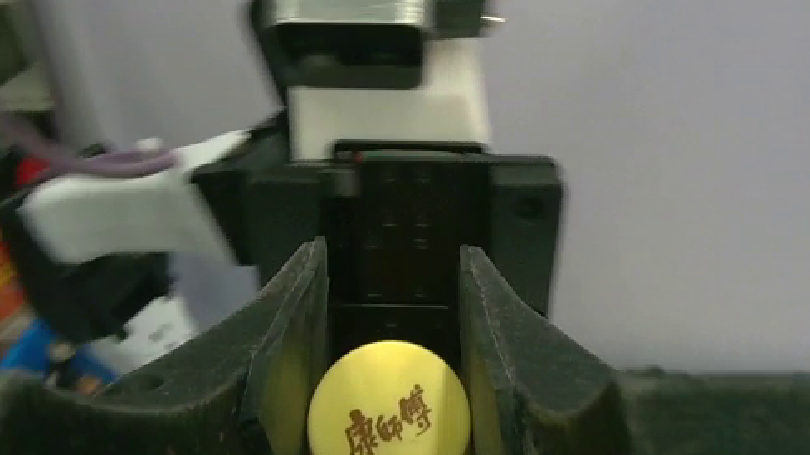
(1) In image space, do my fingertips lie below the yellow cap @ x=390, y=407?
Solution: no
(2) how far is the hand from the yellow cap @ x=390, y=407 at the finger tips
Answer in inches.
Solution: 1.8 in
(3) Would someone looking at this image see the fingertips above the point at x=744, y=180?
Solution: no
